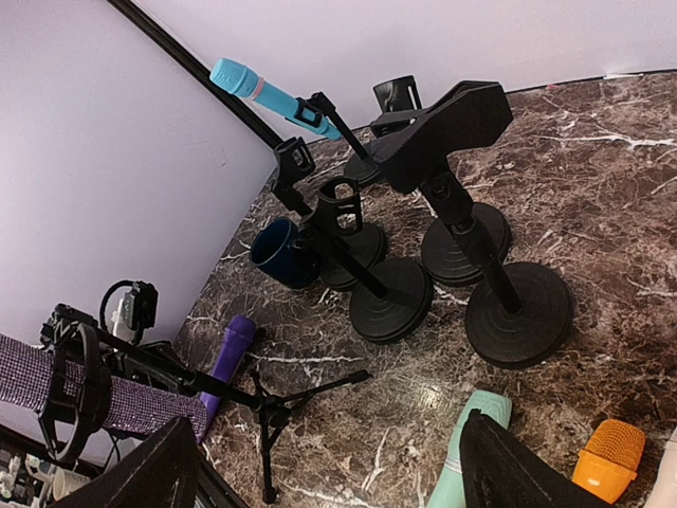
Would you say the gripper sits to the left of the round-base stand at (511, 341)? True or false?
true

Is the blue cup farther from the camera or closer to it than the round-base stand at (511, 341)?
farther

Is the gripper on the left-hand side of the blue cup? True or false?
false

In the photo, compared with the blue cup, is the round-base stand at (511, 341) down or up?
down

